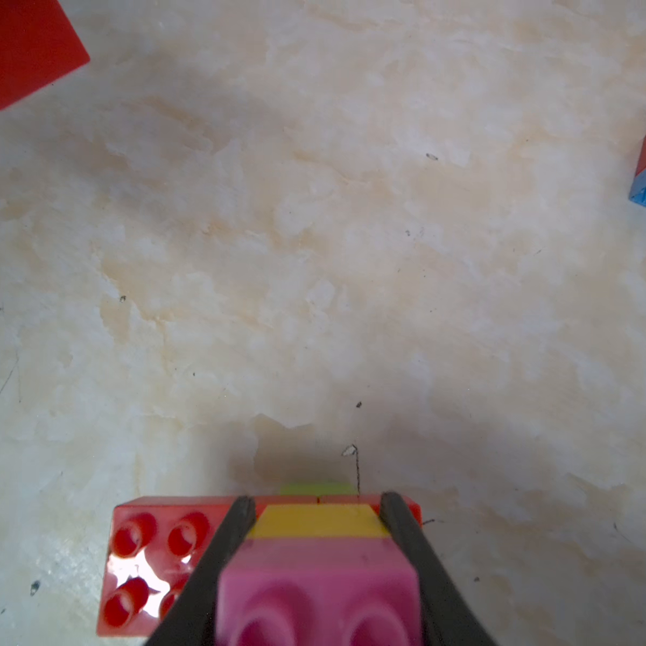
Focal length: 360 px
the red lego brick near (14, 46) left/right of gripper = left
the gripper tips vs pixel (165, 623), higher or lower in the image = higher
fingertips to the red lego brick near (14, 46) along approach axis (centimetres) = 6.0
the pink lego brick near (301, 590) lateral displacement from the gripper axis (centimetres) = left by 0.3
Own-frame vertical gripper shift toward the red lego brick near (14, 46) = up
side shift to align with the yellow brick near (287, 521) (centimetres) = left by 0.8
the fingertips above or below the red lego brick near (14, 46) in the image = below
